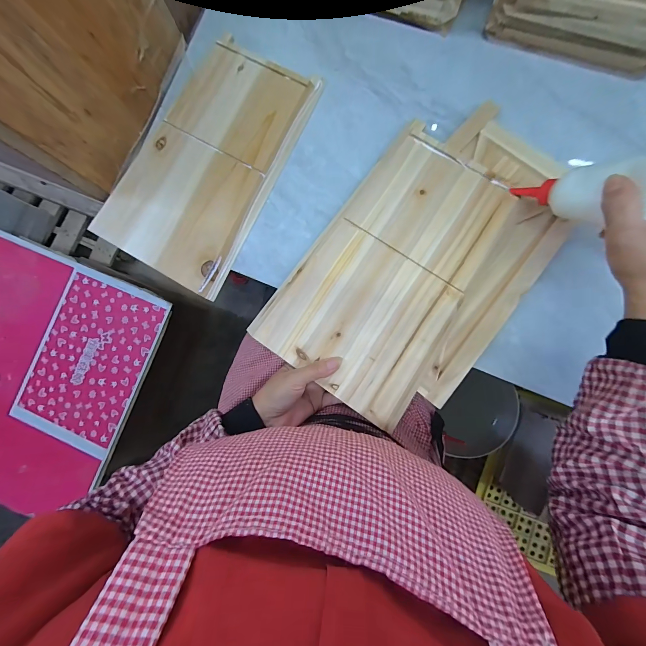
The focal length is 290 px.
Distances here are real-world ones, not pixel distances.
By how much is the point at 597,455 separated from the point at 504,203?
302mm

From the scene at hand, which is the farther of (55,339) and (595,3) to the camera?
(55,339)

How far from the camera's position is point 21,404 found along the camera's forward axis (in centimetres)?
76.3

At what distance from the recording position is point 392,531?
18.2cm

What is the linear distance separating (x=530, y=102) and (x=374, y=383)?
1.501 ft

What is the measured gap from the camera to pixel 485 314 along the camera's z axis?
396 mm

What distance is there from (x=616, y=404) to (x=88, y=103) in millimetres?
695

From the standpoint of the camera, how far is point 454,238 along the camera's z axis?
386mm

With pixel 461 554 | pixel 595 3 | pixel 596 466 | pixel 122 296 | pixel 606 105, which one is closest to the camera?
pixel 461 554

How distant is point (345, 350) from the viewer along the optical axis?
1.260 ft

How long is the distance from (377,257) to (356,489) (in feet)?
0.925

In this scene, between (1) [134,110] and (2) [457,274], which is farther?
(1) [134,110]

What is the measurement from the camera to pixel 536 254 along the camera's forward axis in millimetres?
393

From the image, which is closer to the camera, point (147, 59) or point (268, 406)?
point (268, 406)

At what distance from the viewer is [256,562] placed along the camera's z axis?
0.156 metres

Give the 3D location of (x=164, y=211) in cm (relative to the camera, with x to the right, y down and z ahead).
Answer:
(-23.8, -16.8, 44.3)

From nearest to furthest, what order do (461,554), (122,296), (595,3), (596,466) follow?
(461,554), (596,466), (595,3), (122,296)

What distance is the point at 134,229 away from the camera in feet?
1.450

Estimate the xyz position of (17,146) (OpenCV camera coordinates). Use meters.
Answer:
(-0.364, -0.210, 0.352)

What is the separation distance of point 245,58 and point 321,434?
0.552 meters

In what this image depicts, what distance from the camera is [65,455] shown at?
2.496 feet

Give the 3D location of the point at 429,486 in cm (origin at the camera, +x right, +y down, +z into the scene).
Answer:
(8.1, 12.4, 22.4)

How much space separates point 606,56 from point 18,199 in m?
1.614
